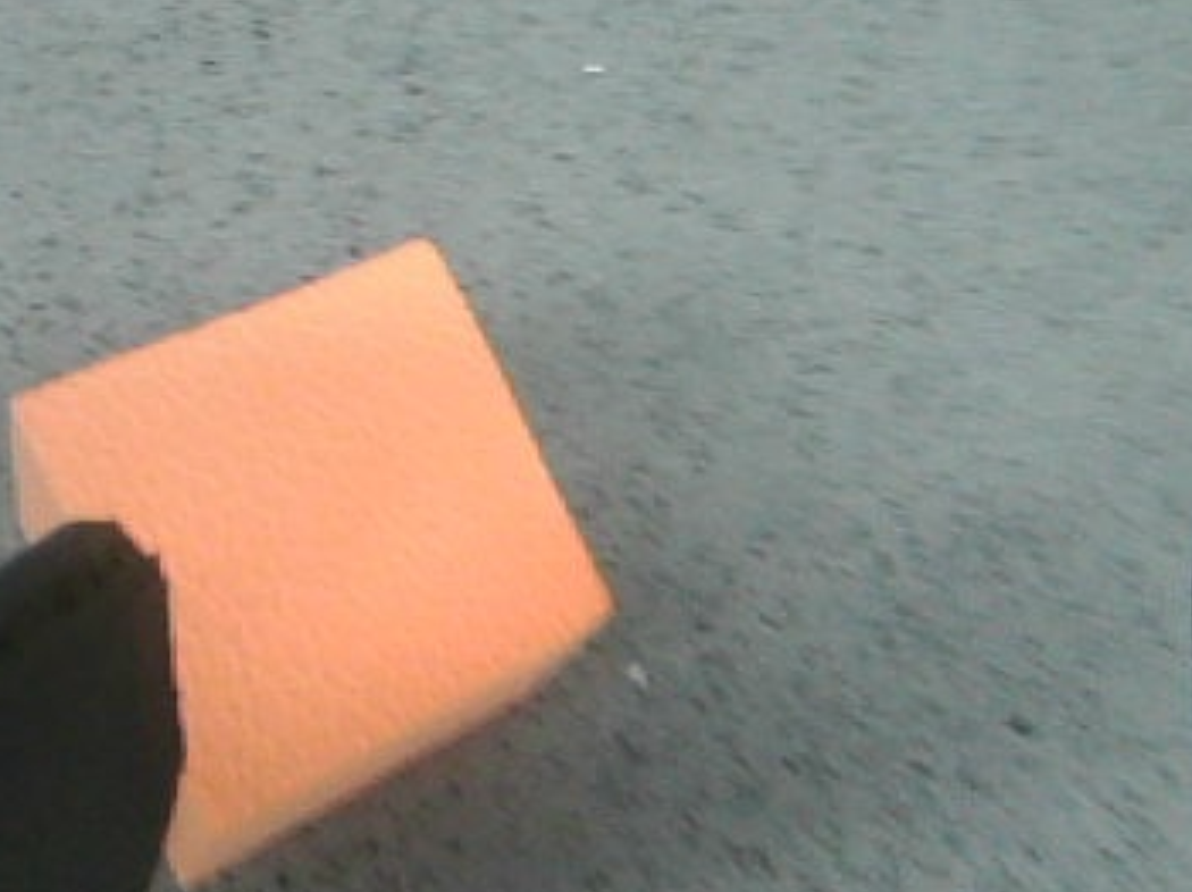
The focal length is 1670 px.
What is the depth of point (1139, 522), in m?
0.319
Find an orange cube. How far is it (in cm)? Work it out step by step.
Pixel: (332, 478)
Opposite edges: (211, 322), (404, 762)
Size in pixels = √((404 - 211)² + (762 - 322)²) = 480 px
Actual size ≈ 6.1 cm
Distance = focal length × actual size / size in pixels = 1670 × 6.1 / 480 = 21.2 cm
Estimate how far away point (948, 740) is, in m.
0.290
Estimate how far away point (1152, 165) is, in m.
0.358
